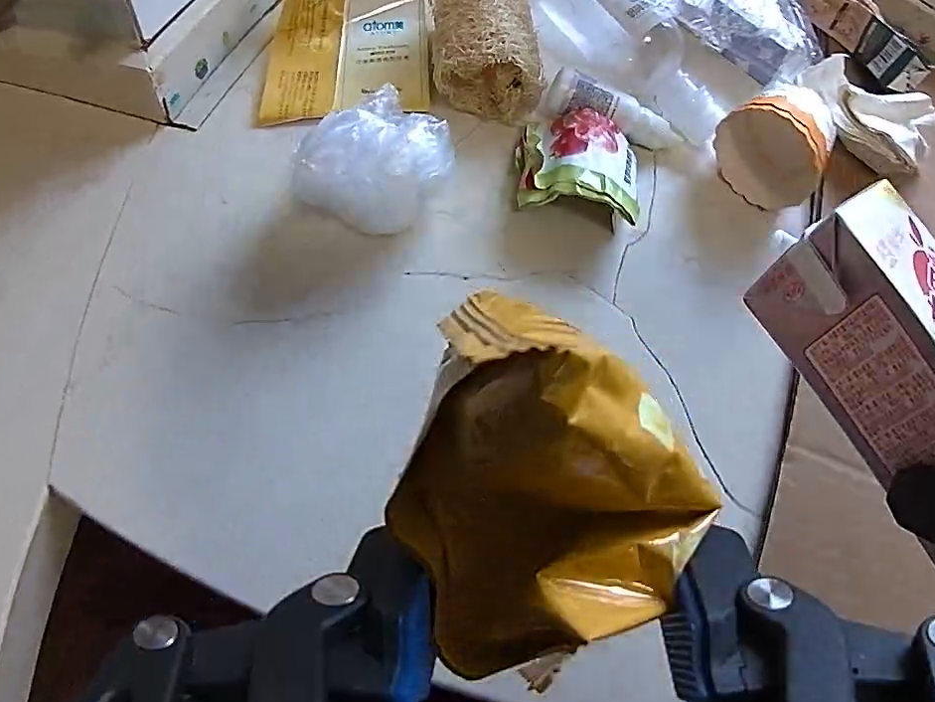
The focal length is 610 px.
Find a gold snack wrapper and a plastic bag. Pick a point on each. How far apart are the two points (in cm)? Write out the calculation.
Gold snack wrapper: at (553, 509), depth ~ 8.4 cm
Plastic bag: at (372, 163), depth ~ 22.4 cm
Difference across the image ~ 11.1 cm
Depth difference = 22.4 - 8.4 = 14.0 cm
Distance = sqrt(difference across the image**2 + depth difference**2) = sqrt(11.1**2 + 14.0**2) = 17.9 cm
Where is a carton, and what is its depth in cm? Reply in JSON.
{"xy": [868, 307], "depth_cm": 12.6}
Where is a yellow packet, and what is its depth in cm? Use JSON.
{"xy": [349, 33], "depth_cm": 30.6}
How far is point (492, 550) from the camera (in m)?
0.08
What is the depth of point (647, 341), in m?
0.27
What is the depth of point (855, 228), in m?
0.12
